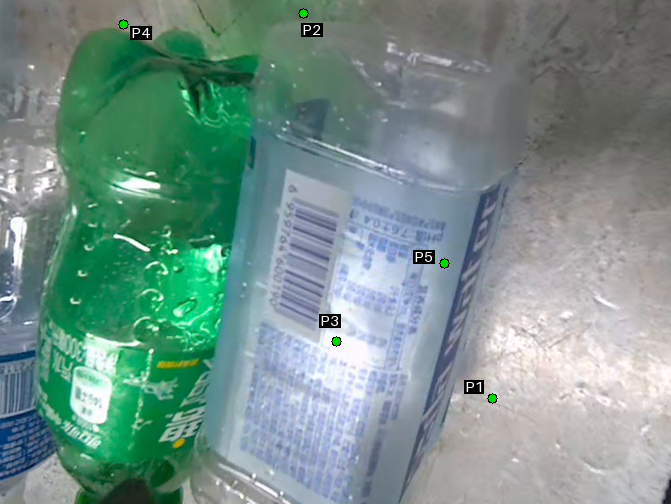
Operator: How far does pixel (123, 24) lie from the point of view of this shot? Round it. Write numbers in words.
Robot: twenty-one centimetres
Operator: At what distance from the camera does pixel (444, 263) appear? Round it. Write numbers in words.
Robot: twelve centimetres
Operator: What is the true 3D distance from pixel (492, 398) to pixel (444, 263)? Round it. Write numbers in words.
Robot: seven centimetres
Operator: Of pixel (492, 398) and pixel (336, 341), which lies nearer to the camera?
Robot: pixel (336, 341)
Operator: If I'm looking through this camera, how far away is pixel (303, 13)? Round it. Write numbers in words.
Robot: eighteen centimetres
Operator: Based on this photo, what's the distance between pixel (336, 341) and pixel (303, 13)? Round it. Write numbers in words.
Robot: ten centimetres
